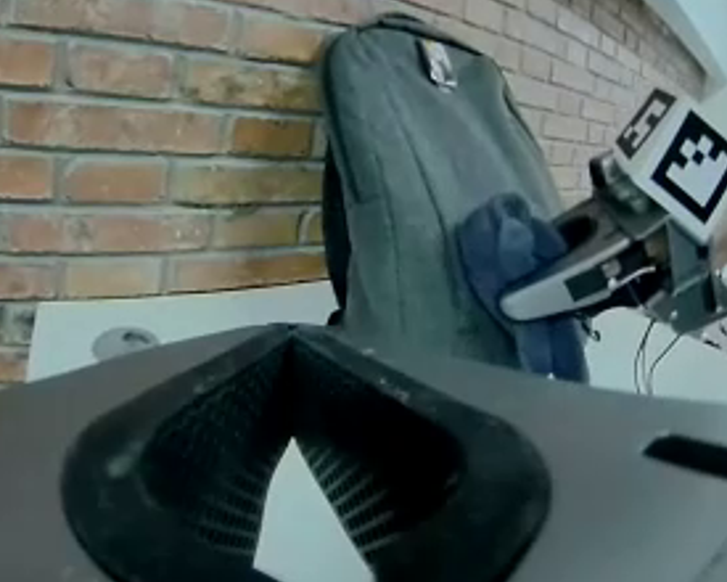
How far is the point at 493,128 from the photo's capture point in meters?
0.42

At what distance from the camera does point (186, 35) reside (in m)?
0.32

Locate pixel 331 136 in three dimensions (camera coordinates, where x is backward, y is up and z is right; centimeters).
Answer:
(-35.6, 14.4, -2.7)

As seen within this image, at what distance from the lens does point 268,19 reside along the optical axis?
1.169 ft

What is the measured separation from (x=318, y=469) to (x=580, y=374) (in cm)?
24.9

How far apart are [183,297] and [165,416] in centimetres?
42.9

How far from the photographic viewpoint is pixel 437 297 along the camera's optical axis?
1.044 feet

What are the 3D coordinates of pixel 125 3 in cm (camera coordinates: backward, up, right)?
(-26.5, 26.1, -22.7)

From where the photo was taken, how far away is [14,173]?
0.29 m

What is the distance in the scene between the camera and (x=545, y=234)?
0.968 ft

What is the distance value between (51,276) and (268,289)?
10.46 inches

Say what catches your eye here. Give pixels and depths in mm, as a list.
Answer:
- backpack (424, 191): 328 mm

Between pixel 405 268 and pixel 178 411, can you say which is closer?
pixel 178 411

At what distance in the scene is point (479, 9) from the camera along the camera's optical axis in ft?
1.74

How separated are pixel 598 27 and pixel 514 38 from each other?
389 mm

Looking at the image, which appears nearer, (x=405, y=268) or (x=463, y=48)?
(x=405, y=268)

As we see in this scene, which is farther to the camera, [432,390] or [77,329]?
[77,329]

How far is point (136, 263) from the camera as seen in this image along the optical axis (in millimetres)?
410
